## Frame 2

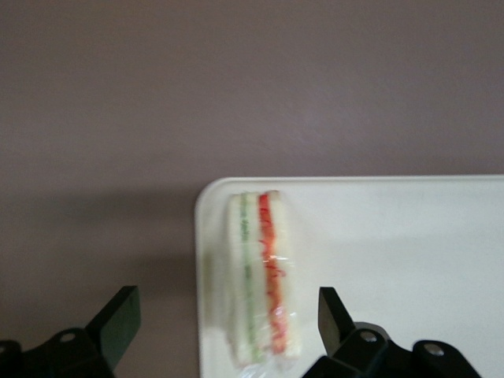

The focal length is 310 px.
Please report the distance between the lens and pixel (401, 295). 0.320 m
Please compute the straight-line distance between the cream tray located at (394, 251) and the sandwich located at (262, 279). 0.164 m
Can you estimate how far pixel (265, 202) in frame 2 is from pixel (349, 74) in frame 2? 0.155 m
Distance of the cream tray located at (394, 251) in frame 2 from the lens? 0.315 m
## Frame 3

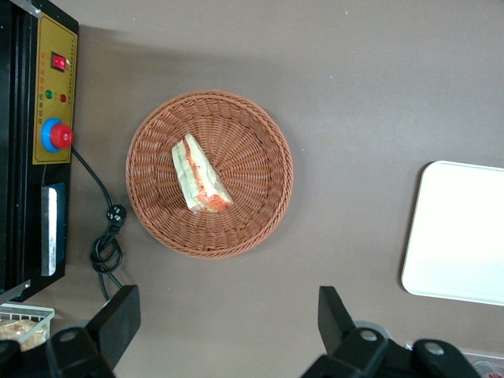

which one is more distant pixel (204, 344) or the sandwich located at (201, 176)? pixel (204, 344)
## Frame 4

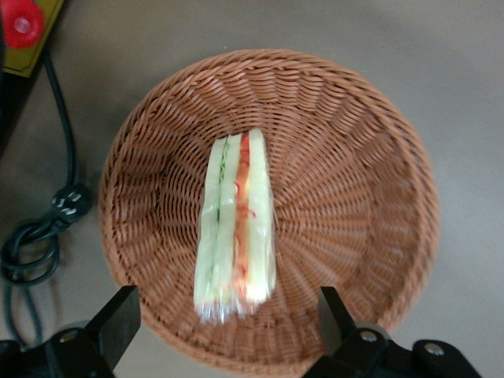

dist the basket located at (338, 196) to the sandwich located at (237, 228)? 0.124 m
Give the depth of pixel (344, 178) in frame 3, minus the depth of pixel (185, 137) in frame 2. 0.292 m
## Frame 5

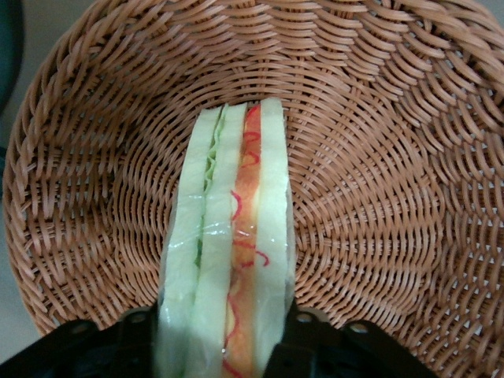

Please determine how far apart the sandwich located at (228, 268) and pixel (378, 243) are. 0.114 m
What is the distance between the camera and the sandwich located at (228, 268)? 0.117 m
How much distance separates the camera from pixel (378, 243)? 0.190 m
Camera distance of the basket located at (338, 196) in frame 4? 0.295 m
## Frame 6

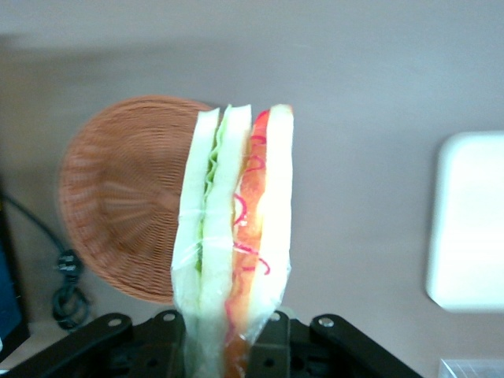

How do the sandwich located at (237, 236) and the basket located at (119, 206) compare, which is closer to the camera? the sandwich
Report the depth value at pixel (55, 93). 0.442 m
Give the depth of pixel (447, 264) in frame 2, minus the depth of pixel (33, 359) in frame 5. 0.227 m
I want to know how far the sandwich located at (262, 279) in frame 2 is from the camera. 0.229 m
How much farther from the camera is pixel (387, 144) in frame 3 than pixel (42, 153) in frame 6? 0.109 m
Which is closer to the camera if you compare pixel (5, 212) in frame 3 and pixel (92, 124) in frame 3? pixel (5, 212) in frame 3
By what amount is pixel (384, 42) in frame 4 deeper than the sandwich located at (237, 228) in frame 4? 0.064 m
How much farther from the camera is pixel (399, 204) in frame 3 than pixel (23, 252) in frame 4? 0.236 m
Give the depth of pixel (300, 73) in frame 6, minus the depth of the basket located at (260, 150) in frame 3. -0.150 m
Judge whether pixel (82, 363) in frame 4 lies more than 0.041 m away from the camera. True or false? true
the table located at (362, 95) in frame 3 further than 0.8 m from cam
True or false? false
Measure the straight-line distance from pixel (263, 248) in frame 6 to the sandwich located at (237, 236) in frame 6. 0.013 m
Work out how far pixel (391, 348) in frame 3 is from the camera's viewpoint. 0.102 m
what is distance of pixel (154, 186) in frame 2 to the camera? 0.291 m
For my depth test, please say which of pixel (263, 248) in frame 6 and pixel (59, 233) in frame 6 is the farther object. pixel (59, 233) in frame 6
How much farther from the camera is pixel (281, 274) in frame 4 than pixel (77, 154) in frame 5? 0.132 m
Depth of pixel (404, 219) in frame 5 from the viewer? 0.185 m
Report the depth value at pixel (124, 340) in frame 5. 0.100 m
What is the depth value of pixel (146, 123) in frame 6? 0.428 m
